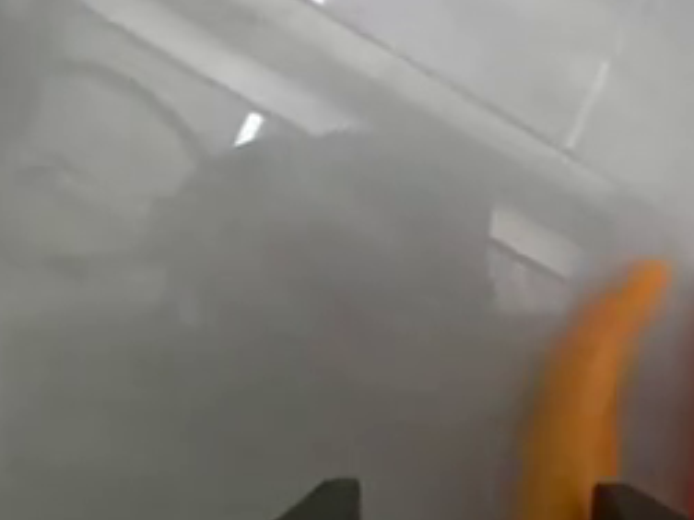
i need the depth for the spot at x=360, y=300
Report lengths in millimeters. 124 millimeters
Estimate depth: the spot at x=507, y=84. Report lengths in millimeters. 123 millimeters
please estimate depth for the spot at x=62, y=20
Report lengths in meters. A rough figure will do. 0.12 meters
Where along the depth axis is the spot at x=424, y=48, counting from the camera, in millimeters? 123 millimeters
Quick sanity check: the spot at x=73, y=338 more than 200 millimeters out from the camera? No
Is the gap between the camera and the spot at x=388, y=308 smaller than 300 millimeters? Yes
